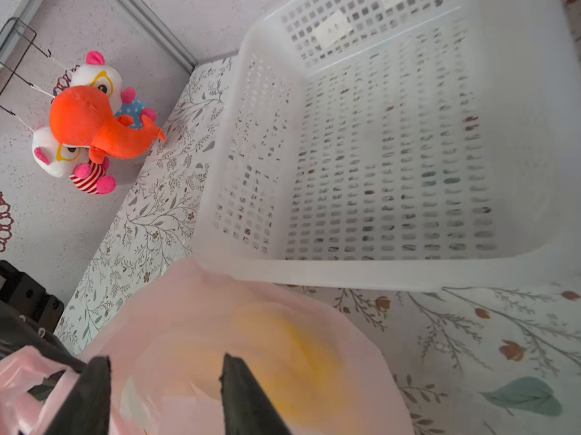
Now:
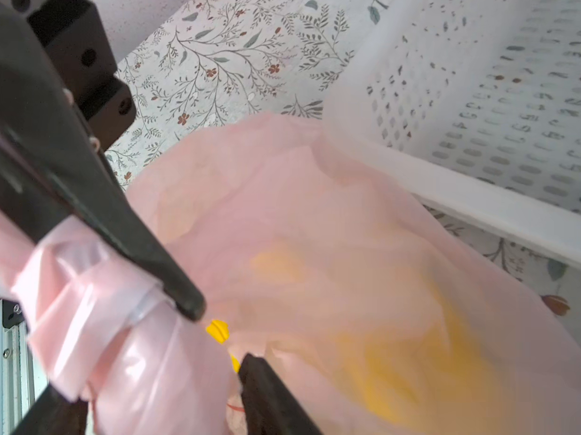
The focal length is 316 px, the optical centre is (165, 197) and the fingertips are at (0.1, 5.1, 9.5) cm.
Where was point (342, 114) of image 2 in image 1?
[204, 248]
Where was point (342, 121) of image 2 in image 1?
[206, 253]
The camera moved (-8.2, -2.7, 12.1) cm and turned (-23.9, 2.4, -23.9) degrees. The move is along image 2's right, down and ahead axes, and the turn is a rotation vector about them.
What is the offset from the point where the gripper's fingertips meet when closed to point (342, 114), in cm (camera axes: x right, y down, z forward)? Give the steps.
In image 1: (204, 248)
Lens distortion: small
With the camera's turn undone = (204, 248) rotated by (23.9, -2.4, 23.9) degrees = (195, 127)
Disparity in x = 195 - 342 = -147 px
Pixels from centre = 195 - 165 = 30 px
Depth = (focal length * move right - pixels from centre * move ahead) / disparity = (316 * (-8.2) - 30 * 12.1) / (-147) = (-2591.2 - 363) / (-147) = -2954.2 / (-147) = 20.1 cm
Right of the camera ≈ 11.3 cm
Down from the camera ≈ -4.9 cm
Offset = (right, down, depth) - fingertips = (11.3, -4.9, 20.1) - (0.1, 5.1, 9.5) = (11.2, -10.0, 10.6) cm
Is that point where the fingertips would close? no
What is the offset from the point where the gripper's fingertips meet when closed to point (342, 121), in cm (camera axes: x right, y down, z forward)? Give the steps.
In image 1: (206, 253)
Lens distortion: small
With the camera's turn undone = (206, 253) rotated by (23.9, -2.4, 23.9) degrees = (194, 132)
Disparity in x = 194 - 342 = -148 px
Pixels from centre = 194 - 165 = 29 px
Depth = (focal length * move right - pixels from centre * move ahead) / disparity = (316 * (-8.2) - 29 * 12.1) / (-148) = (-2591.2 - 350.9) / (-148) = -2942.1 / (-148) = 19.9 cm
Right of the camera ≈ 11.1 cm
Down from the camera ≈ -4.4 cm
Offset = (right, down, depth) - fingertips = (11.1, -4.4, 19.9) - (0.1, 5.1, 9.5) = (11.0, -9.5, 10.4) cm
Is that point where the fingertips would close? no
